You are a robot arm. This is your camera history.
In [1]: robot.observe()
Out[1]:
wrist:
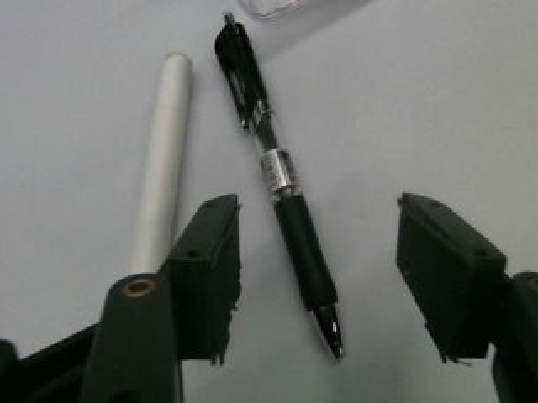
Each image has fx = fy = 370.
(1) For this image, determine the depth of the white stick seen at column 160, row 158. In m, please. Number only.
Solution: 0.138
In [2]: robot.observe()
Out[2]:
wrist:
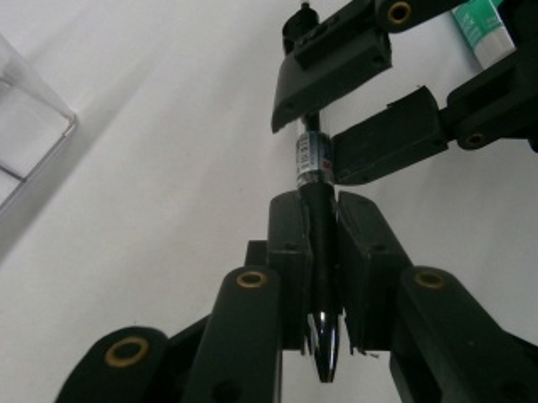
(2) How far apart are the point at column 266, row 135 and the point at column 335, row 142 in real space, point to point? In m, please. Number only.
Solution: 0.061
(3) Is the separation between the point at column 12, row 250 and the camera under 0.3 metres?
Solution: Yes
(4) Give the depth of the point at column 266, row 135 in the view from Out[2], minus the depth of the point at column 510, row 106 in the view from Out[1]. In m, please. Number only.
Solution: 0.049
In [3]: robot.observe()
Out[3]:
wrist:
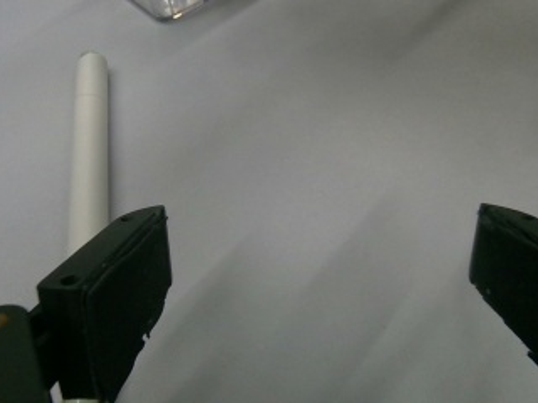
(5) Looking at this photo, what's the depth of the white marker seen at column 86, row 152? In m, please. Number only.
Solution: 0.141
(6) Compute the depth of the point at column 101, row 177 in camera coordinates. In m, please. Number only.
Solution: 0.138
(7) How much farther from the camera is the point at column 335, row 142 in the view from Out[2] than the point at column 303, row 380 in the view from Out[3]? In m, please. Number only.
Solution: 0.033
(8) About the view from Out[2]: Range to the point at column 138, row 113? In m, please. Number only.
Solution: 0.199
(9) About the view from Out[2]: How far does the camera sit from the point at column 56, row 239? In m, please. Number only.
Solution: 0.177
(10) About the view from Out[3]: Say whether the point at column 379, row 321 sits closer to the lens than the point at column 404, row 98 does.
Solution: Yes
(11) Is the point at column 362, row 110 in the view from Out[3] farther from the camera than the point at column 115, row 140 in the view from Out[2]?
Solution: No
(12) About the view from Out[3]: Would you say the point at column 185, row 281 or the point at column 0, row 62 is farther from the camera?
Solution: point at column 0, row 62
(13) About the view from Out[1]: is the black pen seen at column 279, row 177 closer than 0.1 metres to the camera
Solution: No
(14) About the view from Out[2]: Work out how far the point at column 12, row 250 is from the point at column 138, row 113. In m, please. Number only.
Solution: 0.091
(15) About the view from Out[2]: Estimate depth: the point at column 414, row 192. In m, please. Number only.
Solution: 0.183
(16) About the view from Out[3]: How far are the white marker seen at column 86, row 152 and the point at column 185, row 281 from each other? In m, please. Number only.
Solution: 0.065
